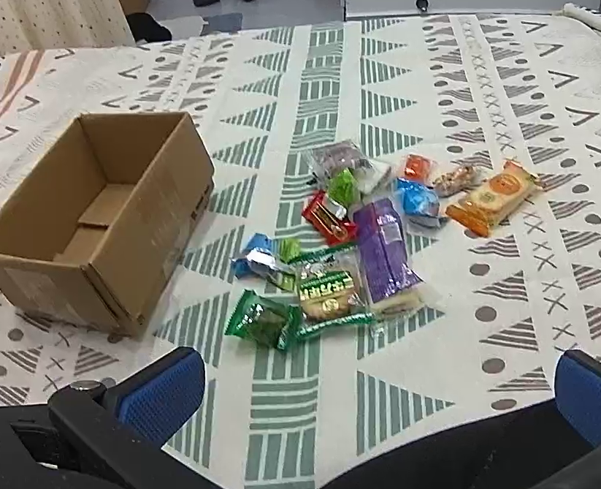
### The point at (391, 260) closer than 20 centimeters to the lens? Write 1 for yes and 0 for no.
0

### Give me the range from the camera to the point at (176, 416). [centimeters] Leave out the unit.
11.9

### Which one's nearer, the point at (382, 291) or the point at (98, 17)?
point at (382, 291)

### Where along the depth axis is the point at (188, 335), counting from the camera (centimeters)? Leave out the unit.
45.8

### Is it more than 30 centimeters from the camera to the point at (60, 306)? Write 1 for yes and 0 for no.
1

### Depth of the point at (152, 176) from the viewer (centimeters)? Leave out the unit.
45.7

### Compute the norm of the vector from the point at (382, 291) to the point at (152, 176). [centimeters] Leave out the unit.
21.7

